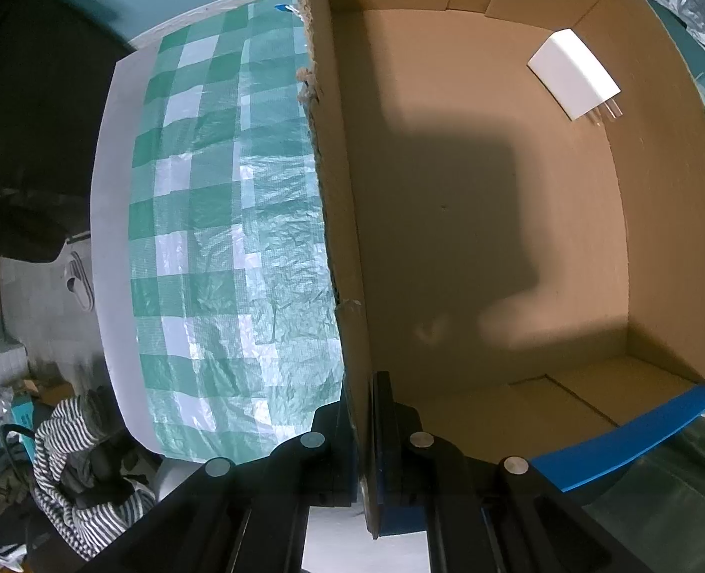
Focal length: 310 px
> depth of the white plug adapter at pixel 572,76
about 5.2 in
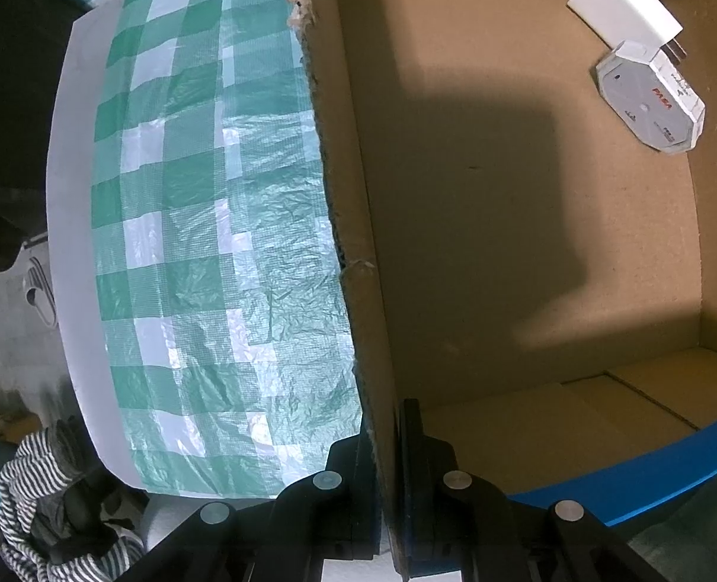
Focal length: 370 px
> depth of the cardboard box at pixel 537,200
about 6.7 in
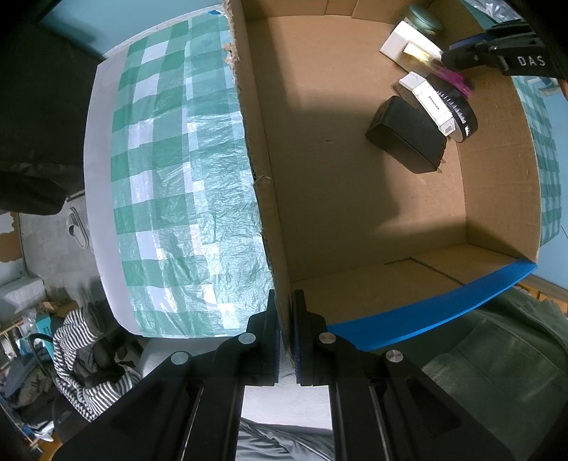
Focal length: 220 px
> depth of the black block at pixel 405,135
about 5.5 in
